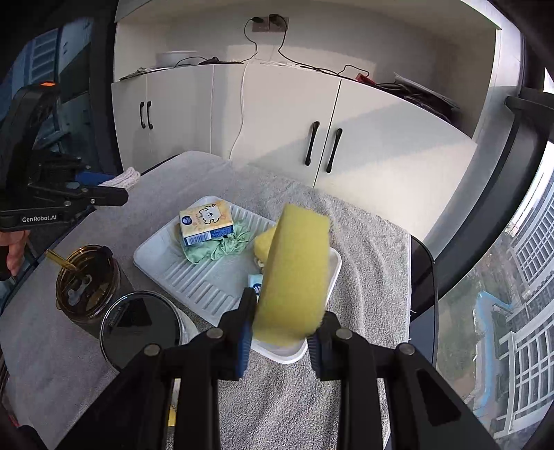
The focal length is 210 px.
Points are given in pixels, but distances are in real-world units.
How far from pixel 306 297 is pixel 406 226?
593 millimetres

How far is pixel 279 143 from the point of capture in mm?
562

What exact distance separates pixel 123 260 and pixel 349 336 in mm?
359

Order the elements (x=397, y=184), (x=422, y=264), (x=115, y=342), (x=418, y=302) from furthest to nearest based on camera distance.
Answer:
(x=397, y=184)
(x=422, y=264)
(x=418, y=302)
(x=115, y=342)

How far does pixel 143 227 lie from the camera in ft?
1.133

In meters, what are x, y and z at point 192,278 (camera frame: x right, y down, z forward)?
(-0.124, 0.056, 0.290)

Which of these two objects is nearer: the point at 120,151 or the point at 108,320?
the point at 108,320

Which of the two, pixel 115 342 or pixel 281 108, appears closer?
pixel 115 342

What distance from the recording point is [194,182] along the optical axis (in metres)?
0.467

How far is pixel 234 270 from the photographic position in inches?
12.30

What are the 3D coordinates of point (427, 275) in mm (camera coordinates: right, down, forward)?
(321, 76, 369)

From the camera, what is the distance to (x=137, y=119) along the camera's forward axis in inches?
27.89

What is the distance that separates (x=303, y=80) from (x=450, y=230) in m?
0.574

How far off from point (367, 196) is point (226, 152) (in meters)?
0.466

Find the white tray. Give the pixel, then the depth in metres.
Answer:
(152, 258), 0.294 metres

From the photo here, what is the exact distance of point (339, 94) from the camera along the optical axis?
0.408m

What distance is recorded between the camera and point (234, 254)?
1.087ft

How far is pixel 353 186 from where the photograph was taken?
21.61 inches
